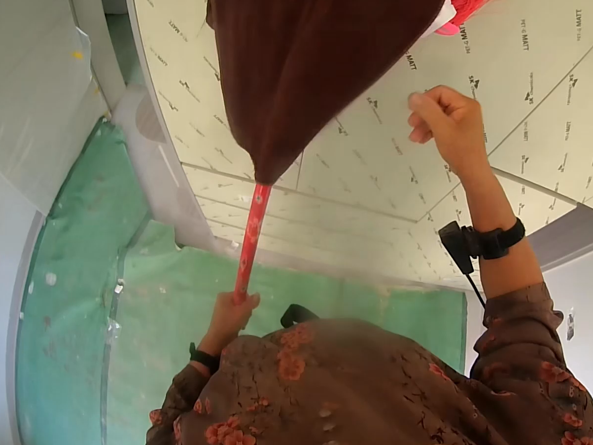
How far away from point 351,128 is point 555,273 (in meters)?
0.989

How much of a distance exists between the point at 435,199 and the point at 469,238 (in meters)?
0.424

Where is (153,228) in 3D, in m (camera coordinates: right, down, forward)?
(-0.766, 0.040, 1.486)

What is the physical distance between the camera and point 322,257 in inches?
52.45

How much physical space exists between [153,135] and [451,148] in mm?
914

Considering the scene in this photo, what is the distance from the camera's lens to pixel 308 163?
28.12 inches

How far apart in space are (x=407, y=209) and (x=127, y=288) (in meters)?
1.406

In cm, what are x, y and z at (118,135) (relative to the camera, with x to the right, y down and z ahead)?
(-114.4, -49.8, 160.4)

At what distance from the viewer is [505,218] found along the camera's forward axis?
0.290 meters

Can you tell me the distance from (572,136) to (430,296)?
4.065 feet

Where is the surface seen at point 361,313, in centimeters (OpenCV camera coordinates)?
(31.0, 45.9, 145.4)

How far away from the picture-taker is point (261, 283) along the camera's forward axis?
1.493 metres

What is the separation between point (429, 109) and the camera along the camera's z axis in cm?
28.9

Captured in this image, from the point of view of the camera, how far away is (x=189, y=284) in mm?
1447

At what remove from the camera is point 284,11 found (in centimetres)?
27.2

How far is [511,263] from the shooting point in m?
0.294

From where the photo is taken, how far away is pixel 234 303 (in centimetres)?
51.9

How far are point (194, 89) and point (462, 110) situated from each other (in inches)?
20.29
